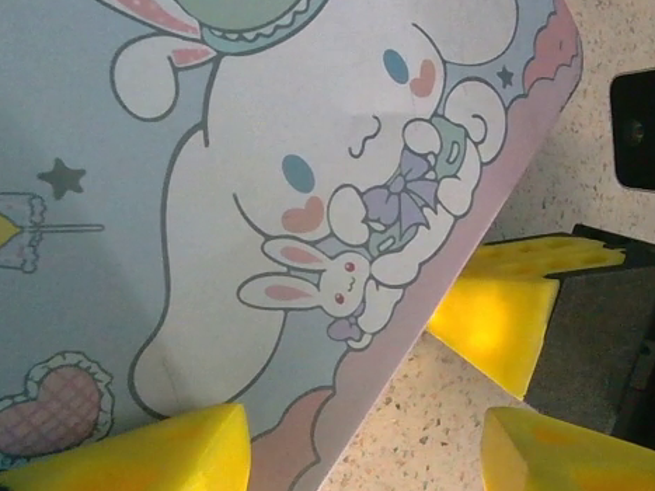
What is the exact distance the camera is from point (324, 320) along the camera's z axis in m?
0.107

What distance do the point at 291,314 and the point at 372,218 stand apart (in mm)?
26

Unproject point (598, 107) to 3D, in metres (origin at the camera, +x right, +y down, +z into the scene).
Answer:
(0.151, -0.077, 0.294)

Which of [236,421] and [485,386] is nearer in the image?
[236,421]

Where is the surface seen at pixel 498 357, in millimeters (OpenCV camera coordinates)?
(47, 30, 147)

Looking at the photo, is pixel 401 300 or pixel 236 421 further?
pixel 401 300

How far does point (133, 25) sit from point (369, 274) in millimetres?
62

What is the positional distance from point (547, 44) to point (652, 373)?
10.2 cm

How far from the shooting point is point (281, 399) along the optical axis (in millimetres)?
102

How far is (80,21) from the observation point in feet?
0.272

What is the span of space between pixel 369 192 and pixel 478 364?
0.067 m

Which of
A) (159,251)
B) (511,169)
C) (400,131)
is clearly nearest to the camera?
(159,251)

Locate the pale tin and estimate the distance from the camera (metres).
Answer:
(188, 178), 0.092 metres

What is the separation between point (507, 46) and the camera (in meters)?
0.136

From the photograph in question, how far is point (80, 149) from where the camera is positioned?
0.083m

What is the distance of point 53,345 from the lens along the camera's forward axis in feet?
0.268

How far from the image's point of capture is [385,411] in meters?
0.210

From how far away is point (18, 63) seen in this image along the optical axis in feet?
0.258
